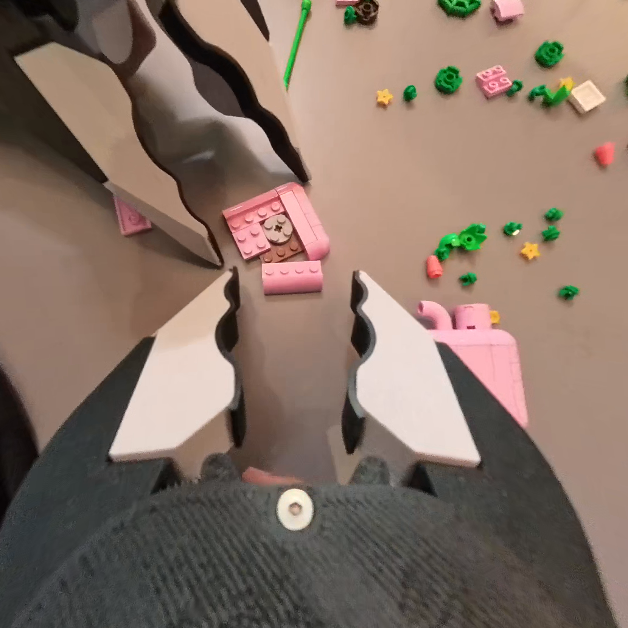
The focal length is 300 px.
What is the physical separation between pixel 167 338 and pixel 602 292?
23.0 cm

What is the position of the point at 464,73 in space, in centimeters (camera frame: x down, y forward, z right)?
(-15.6, 19.5, 9.6)

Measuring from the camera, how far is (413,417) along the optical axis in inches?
2.82

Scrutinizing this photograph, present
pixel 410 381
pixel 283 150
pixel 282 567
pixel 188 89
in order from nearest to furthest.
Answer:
pixel 282 567
pixel 410 381
pixel 283 150
pixel 188 89

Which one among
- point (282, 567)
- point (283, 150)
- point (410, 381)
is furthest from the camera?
point (283, 150)

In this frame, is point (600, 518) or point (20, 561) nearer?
point (20, 561)

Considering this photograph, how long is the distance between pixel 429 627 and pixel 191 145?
0.696 feet

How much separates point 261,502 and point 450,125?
0.733 ft

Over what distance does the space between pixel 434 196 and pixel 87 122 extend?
0.17m

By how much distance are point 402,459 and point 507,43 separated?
0.27 metres

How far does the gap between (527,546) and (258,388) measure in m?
0.13

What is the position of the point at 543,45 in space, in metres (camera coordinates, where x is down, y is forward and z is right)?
(-0.174, 0.197, 0.146)

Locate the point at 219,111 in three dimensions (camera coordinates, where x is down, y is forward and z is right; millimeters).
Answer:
(-119, 169, -56)

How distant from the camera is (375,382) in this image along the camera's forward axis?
7.9 centimetres

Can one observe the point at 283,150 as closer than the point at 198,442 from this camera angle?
No

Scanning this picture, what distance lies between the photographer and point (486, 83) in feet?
0.63

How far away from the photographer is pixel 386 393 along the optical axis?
77mm

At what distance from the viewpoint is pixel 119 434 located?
6.4 centimetres

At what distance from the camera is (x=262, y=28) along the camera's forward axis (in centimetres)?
12.3

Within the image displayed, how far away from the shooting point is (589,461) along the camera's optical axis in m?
0.17

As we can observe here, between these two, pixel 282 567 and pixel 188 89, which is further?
pixel 188 89

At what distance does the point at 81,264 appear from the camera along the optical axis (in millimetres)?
159

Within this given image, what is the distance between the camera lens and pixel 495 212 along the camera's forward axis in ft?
0.61
